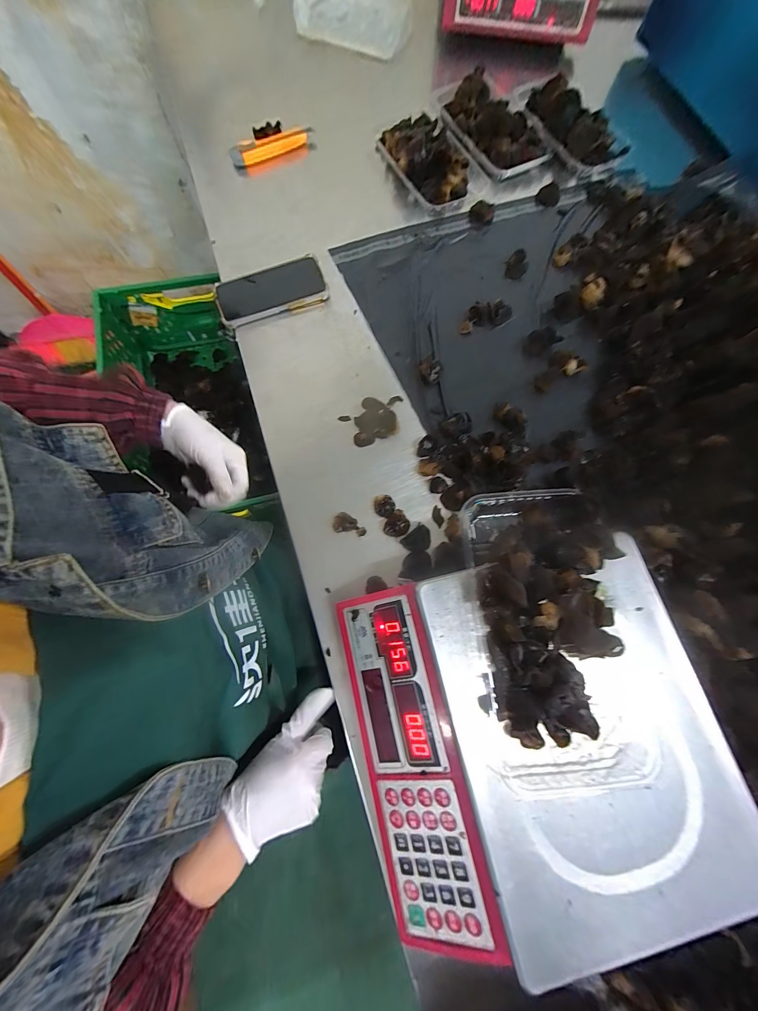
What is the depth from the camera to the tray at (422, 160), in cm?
57.4
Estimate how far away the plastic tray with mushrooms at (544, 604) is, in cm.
29.3
